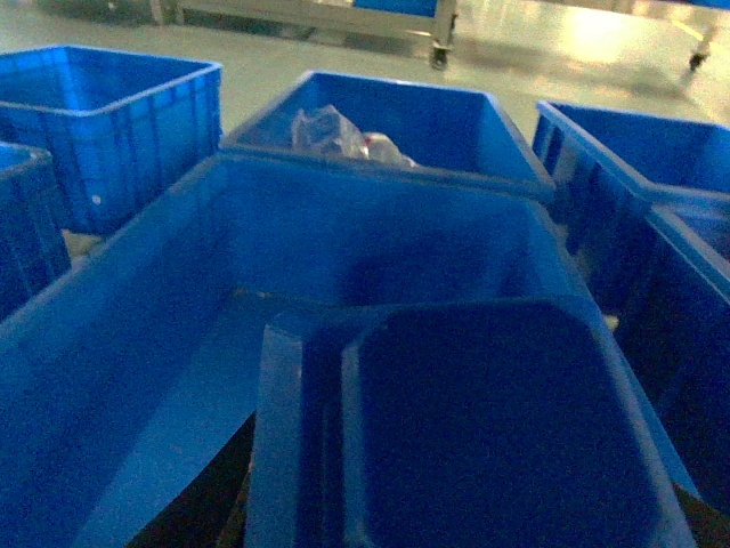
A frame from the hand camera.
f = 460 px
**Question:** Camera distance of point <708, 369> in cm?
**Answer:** 36.3 centimeters

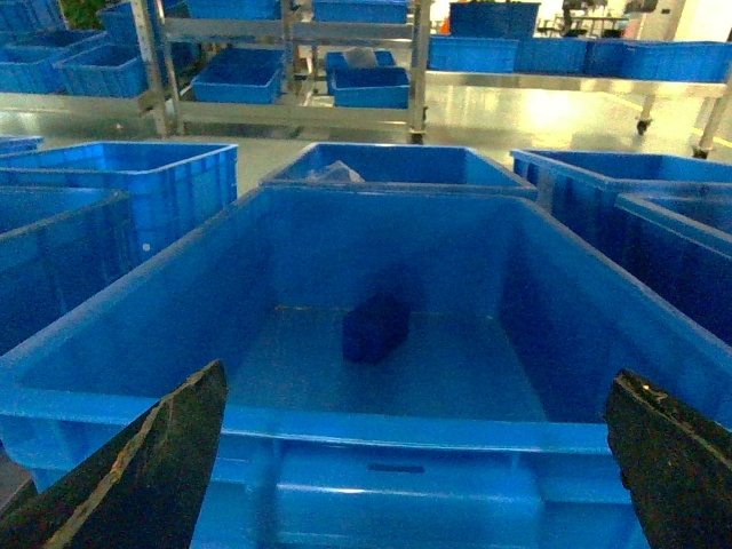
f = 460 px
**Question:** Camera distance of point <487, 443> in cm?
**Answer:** 15.3 centimeters

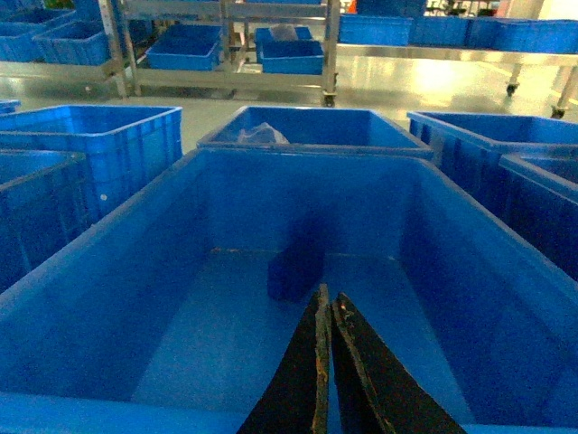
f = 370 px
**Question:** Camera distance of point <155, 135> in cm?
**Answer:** 79.7 centimeters

